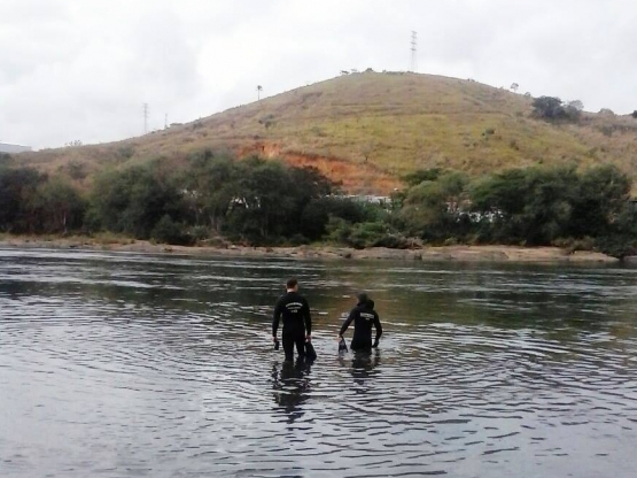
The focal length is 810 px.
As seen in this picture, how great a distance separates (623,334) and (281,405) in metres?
14.3

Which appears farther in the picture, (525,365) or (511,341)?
(511,341)

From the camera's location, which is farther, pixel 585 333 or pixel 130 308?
pixel 130 308

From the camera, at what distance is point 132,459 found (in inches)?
440

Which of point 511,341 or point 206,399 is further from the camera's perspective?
point 511,341

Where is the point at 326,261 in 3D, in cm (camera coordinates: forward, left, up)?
(7113, -71, -197)

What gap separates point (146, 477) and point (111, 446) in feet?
5.11

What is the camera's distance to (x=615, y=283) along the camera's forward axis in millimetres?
48478

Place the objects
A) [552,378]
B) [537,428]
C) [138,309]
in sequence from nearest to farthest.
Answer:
[537,428] < [552,378] < [138,309]

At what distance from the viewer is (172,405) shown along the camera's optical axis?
47.0ft

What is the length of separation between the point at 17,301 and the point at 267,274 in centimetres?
2209

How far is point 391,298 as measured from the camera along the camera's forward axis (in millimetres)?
35383

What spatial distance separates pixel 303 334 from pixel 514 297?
21.9 meters

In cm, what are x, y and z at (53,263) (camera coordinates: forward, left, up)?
(5780, 1888, -176)

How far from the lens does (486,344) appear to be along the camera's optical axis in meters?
22.2

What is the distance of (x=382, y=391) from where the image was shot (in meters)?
15.5

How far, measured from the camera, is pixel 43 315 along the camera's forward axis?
2683cm

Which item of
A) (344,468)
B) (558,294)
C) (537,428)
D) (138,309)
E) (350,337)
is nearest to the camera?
(344,468)

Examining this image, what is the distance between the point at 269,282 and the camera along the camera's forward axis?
1745 inches

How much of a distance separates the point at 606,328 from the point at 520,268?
38.7 meters

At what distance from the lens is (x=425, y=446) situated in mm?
11909

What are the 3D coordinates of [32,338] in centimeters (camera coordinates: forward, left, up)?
(2170, 763, -265)

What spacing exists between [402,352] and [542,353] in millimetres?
3712
